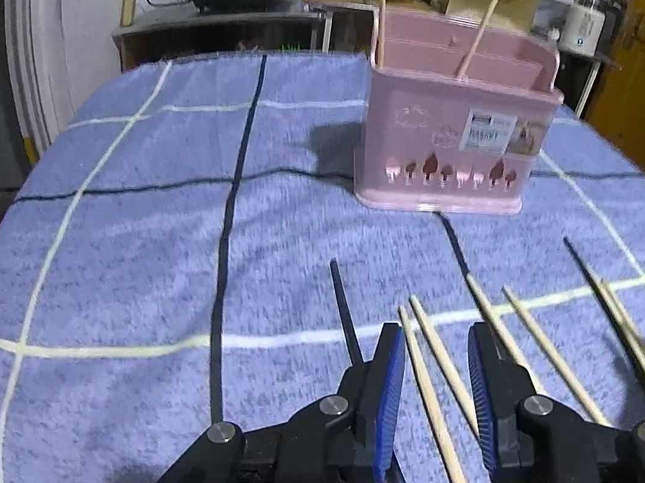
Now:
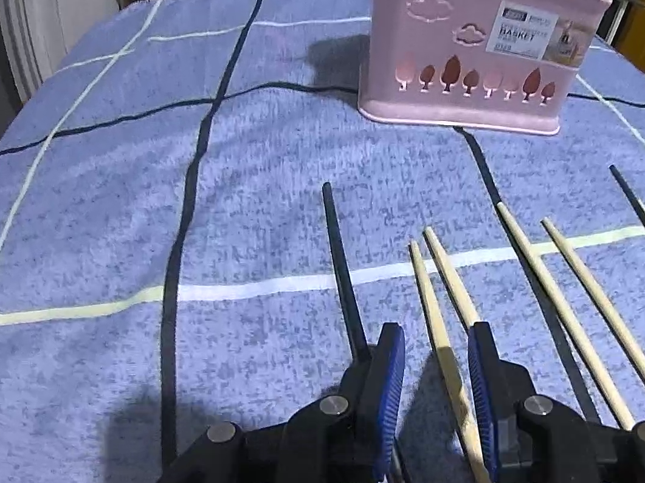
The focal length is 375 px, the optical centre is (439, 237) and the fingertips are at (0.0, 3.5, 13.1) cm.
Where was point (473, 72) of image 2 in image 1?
[448, 166]
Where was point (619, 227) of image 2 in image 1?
[567, 289]
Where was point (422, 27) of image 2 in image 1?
[407, 131]
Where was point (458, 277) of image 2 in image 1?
[435, 332]
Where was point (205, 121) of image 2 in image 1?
[229, 200]
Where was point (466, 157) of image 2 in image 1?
[442, 238]
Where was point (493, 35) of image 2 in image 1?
[464, 137]
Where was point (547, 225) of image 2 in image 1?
[506, 291]
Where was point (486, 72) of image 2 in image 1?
[458, 166]
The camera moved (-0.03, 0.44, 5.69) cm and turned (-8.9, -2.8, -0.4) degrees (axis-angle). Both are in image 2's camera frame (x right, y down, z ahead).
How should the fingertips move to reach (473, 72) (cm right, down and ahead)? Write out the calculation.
Same point in image 1: (448, 166)
Lens distortion: too large to triangulate
Estimated depth: about 21.6 cm
Right of the camera: about 2.1 cm
Down from the camera: about -10.2 cm
Offset = (right, down, depth) - fingertips = (2.1, -10.2, 21.6) - (0.0, 3.5, 13.1) = (2.1, -13.7, 8.5) cm
Is that point where the fingertips would close? no
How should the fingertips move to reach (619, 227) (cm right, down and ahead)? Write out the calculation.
Same point in image 1: (567, 289)
Lens distortion: too large to triangulate
Estimated depth: about 20.7 cm
Right of the camera: about 10.8 cm
Down from the camera: about -0.6 cm
Offset = (right, down, depth) - fingertips = (10.8, -0.6, 20.7) - (0.0, 3.5, 13.1) = (10.8, -4.1, 7.6) cm
Is that point where the fingertips would close? no
